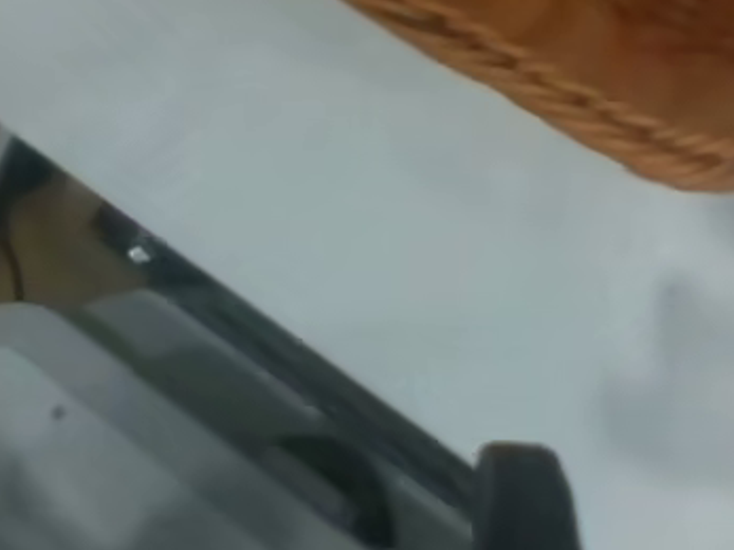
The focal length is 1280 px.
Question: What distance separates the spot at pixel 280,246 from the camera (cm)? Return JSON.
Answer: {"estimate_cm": 45.1}

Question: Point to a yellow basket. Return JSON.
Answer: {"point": [548, 79]}

